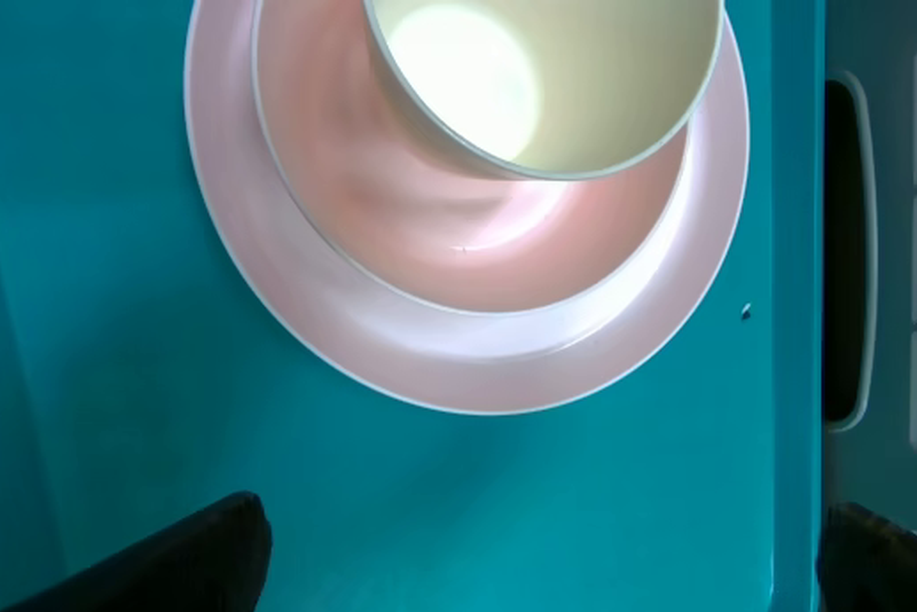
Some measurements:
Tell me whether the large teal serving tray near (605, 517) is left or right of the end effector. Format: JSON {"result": "right"}
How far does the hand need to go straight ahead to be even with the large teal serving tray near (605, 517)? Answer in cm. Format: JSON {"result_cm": 11.2}
